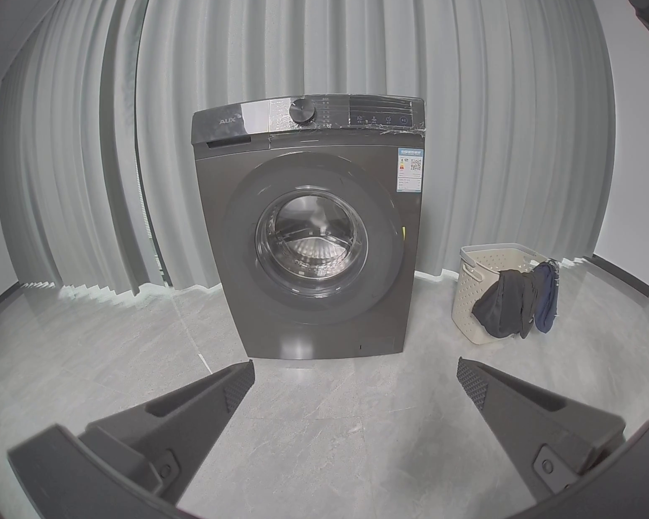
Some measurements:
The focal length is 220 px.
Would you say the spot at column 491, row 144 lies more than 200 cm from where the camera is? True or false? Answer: False.
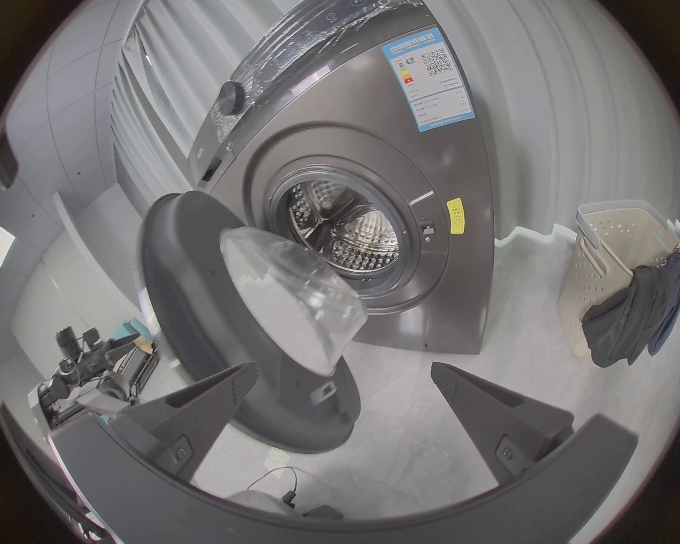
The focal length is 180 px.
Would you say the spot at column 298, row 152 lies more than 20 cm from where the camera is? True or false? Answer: True.
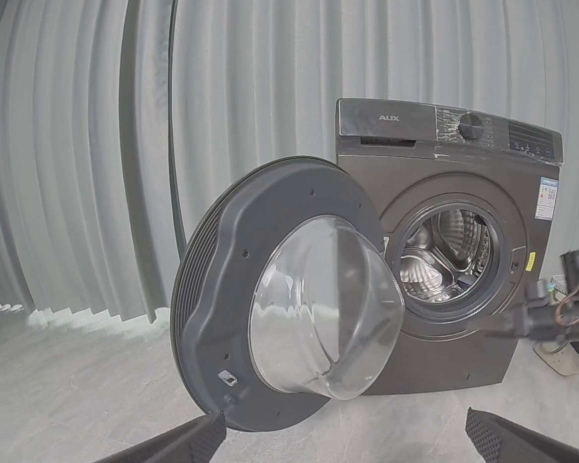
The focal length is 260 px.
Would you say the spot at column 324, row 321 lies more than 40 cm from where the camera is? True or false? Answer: False.
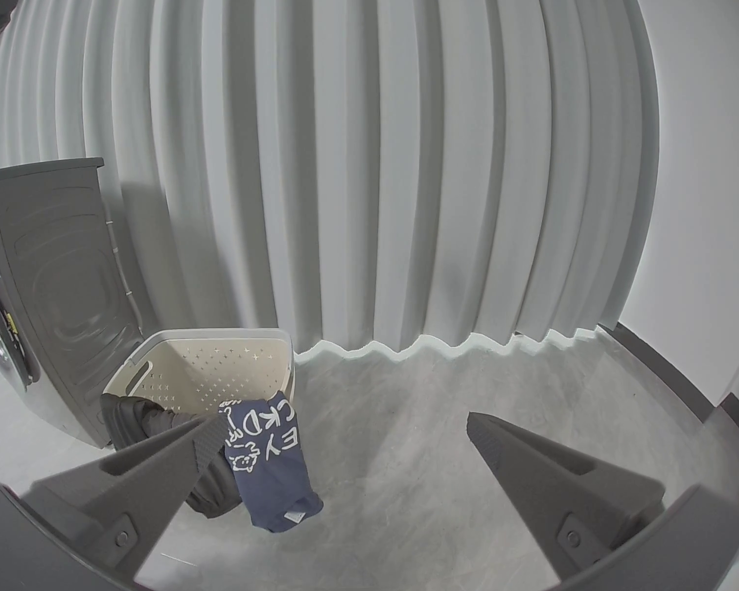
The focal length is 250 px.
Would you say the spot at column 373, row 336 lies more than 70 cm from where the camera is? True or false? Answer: True.
